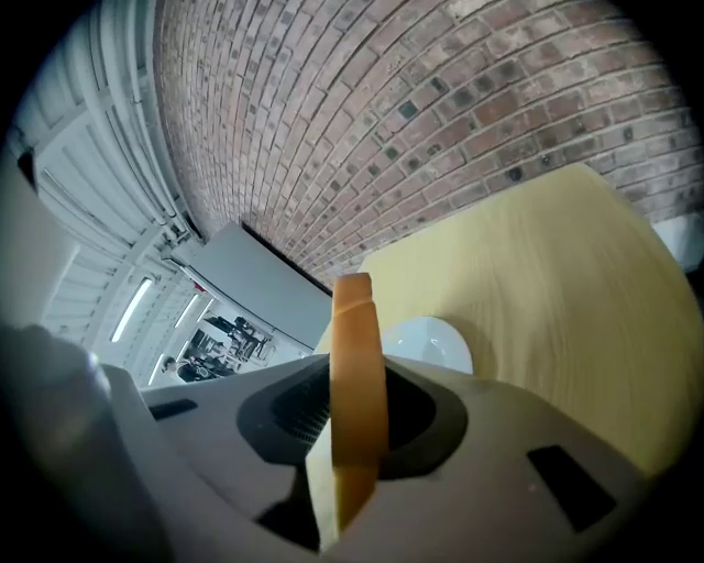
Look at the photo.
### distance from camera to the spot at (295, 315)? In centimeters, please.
Approx. 141.5 cm.

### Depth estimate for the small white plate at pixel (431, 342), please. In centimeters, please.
Approx. 18.9 cm.

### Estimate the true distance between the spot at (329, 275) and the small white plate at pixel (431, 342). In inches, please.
Approx. 49.6 in.

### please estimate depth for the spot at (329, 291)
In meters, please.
Approx. 1.732 m.

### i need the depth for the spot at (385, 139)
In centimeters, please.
Approx. 41.2 cm.

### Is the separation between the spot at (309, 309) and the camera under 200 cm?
Yes.

